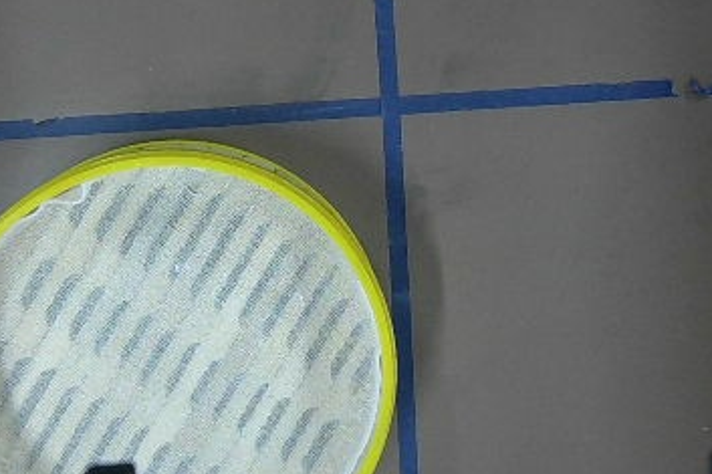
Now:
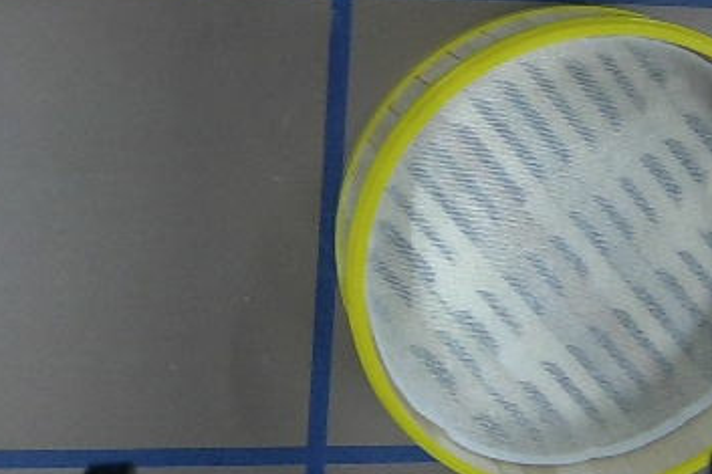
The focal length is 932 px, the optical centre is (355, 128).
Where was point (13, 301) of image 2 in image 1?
[567, 379]
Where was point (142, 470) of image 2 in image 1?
out of view
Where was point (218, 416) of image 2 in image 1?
out of view
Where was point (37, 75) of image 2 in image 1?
[581, 180]
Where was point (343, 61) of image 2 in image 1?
out of view
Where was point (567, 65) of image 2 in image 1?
out of view
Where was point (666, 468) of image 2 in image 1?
out of view
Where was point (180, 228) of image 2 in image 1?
[704, 302]
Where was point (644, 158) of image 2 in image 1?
out of view
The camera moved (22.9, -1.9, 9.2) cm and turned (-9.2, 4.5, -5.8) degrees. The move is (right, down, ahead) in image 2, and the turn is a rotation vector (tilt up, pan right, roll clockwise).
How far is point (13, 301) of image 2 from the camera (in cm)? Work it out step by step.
In image 1: (567, 379)
Lens distortion: small
Without the rotation = (567, 379) rotated by (9.2, -4.5, 5.8) degrees = (468, 237)
Parallax in x = 468 - 13 = 455 px
Pixels from centre = 468 - 355 = 113 px
Depth = (focal length × move right - pixels from centre × move ahead) / parallax = (932 × 22.9 - 113 × 9.2) / 455 = (21342.8 - 1039.6) / 455 = 20303.2 / 455 = 44.6 cm
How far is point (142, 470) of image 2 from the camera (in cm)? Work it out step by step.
In image 1: out of view, so can't triangulate
Depth by eye ≈ 47.0 cm
